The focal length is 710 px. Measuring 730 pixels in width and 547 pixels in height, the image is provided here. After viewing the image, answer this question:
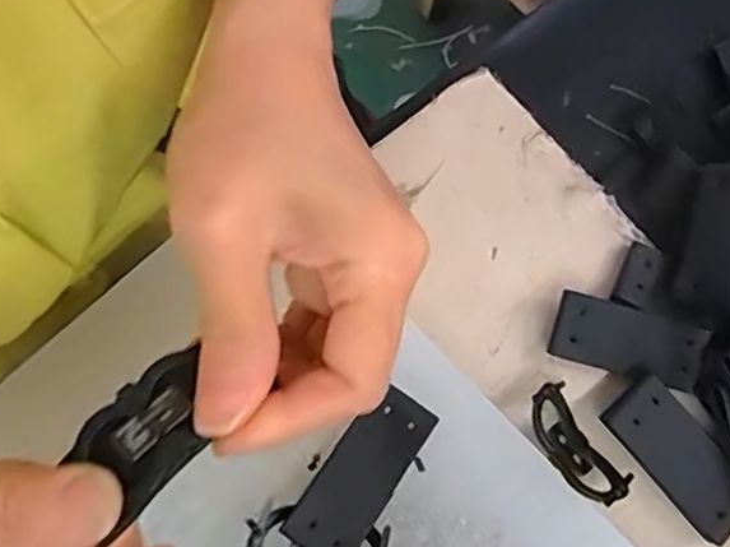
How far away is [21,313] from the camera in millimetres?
282

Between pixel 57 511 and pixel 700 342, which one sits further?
pixel 700 342

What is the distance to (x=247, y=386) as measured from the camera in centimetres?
19.3

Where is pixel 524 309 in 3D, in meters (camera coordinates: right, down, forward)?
(0.069, 0.015, 0.298)

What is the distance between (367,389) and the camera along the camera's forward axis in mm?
191

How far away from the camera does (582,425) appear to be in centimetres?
28.3

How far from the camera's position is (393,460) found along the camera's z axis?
0.267 metres

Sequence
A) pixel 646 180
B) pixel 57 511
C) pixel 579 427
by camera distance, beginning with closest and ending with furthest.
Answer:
pixel 57 511 < pixel 579 427 < pixel 646 180

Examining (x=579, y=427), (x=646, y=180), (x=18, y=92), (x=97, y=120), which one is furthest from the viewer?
(x=646, y=180)

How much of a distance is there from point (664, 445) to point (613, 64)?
0.210m

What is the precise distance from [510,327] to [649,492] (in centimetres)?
8.3

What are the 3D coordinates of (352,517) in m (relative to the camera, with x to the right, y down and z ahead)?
(-0.003, 0.085, 0.261)

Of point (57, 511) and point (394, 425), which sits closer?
point (57, 511)

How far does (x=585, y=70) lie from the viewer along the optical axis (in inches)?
14.92

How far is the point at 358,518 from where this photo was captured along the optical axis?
0.857 feet

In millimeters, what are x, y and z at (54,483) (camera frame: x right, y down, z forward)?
(-75, 51, 191)

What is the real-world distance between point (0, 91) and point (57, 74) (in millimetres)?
17

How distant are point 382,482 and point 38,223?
151mm

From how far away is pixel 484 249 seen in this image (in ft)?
1.005

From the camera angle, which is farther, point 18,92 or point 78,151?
point 78,151

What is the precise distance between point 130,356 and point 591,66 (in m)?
0.279

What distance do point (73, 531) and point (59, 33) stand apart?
14.0cm

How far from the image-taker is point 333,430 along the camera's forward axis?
274 millimetres
